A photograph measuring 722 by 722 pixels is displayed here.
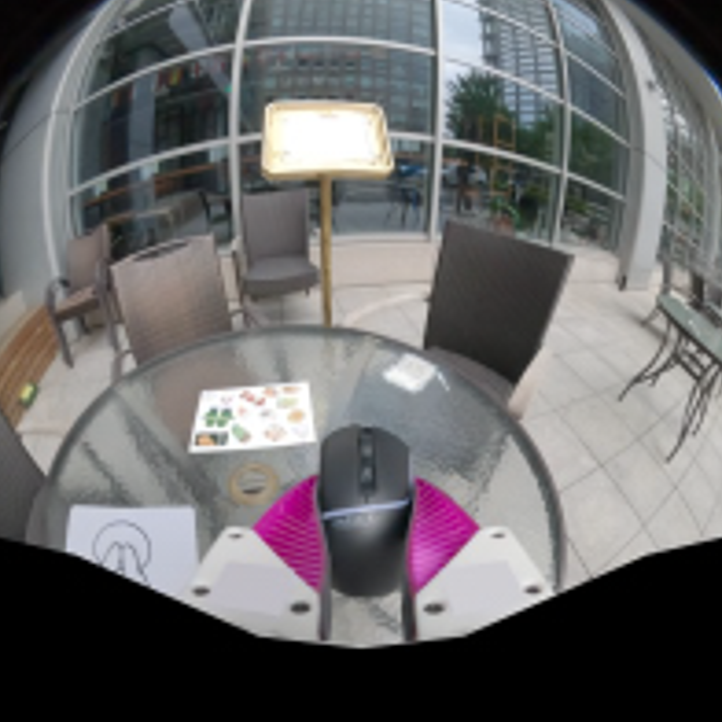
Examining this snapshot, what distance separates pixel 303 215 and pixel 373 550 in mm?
2541

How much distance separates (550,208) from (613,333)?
1.742 m

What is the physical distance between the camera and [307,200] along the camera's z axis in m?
2.272

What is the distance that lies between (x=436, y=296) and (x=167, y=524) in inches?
46.59

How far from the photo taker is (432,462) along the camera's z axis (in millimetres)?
471

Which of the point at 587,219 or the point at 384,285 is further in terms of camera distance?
the point at 587,219

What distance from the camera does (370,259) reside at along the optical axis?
288.9cm

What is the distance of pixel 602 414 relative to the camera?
1.567 m

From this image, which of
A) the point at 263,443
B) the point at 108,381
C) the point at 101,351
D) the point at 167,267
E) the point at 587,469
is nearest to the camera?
the point at 263,443

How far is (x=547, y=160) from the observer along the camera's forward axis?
266.4 cm

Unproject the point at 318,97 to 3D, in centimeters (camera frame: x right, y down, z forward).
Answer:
(-35.4, -218.2, 197.5)

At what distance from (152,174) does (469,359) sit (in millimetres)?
3075

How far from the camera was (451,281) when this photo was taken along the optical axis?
1.205m

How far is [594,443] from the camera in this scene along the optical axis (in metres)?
1.389

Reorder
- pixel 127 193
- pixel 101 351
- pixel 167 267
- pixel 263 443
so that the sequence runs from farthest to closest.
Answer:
1. pixel 127 193
2. pixel 101 351
3. pixel 167 267
4. pixel 263 443

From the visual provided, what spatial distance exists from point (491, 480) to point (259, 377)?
1.540 feet

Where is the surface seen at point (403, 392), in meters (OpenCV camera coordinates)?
(0.080, 0.059, 0.605)

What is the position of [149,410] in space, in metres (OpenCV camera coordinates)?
(-0.422, 0.100, 0.535)

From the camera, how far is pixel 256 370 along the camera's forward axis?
25.56 inches

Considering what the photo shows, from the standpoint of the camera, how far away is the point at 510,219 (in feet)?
10.241

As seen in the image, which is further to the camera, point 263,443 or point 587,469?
point 587,469

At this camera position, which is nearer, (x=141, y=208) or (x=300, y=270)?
(x=300, y=270)

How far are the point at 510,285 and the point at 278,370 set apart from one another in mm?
878
